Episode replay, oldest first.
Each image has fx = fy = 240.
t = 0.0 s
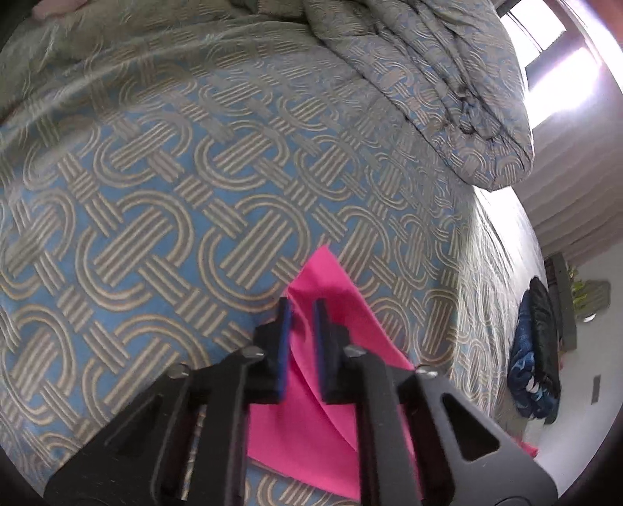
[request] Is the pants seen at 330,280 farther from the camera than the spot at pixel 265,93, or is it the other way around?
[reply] the spot at pixel 265,93
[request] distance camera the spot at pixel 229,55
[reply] 0.222 m
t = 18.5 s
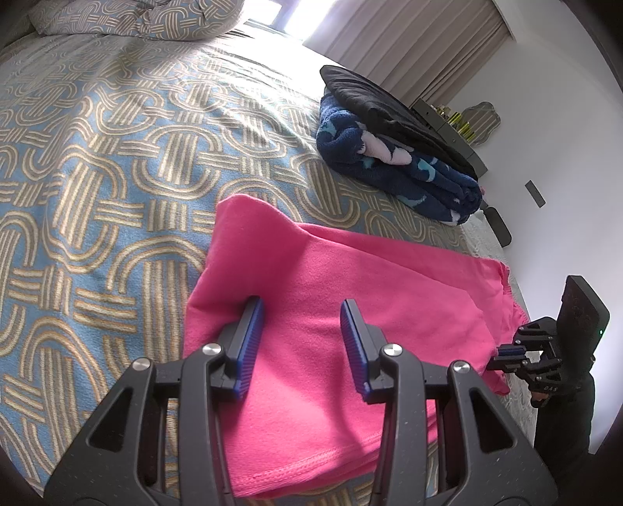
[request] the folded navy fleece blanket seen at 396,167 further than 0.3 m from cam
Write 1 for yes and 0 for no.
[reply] 0
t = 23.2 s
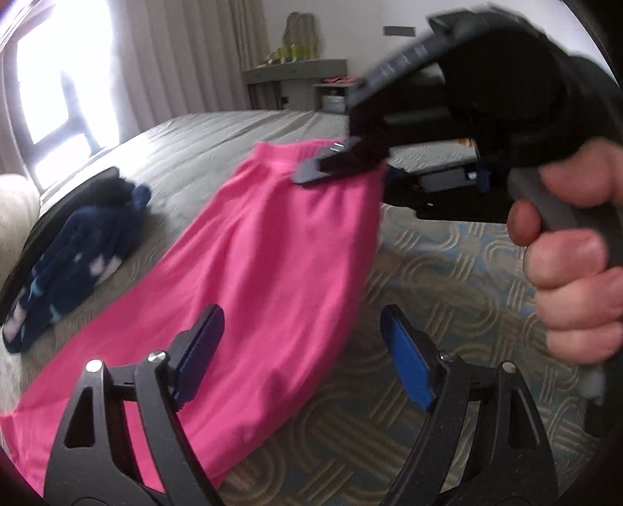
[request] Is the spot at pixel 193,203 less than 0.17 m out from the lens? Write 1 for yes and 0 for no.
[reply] 0
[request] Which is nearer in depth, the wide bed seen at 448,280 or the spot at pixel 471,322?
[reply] the spot at pixel 471,322
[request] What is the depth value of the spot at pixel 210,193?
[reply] 0.302 m
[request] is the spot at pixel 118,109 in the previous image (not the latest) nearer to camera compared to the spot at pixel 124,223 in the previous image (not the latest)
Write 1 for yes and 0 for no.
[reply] 0
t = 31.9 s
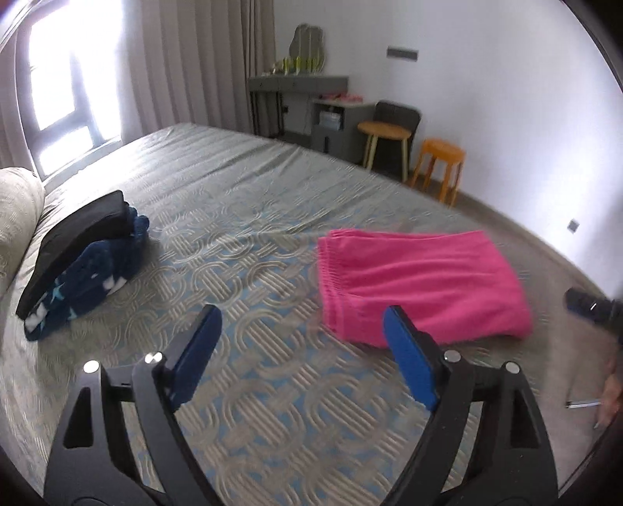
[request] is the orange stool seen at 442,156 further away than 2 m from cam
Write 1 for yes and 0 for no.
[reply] 0
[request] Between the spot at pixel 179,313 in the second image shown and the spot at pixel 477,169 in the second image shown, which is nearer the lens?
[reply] the spot at pixel 179,313 in the second image shown
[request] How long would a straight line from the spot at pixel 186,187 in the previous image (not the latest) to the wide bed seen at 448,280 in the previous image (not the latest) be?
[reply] 0.356 m
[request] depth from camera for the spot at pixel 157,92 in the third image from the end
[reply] 0.171 m
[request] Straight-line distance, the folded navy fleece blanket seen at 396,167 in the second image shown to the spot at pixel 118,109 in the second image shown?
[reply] 0.279 m
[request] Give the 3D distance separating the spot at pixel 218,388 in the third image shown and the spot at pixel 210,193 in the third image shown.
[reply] 0.251 m
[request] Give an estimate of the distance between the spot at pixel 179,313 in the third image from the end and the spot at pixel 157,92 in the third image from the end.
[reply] 0.218 m
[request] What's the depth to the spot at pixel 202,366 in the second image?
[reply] 0.067 m
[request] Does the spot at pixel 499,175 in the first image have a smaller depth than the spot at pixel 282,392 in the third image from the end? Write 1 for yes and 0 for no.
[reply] 0
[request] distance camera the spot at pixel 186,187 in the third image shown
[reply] 0.330 m
